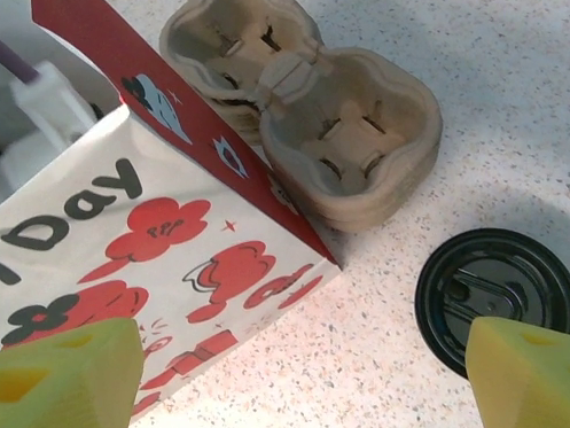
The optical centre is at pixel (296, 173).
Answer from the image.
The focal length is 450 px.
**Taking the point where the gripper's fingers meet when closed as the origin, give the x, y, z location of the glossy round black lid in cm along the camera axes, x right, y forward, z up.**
(11.8, 18.3, -2.6)

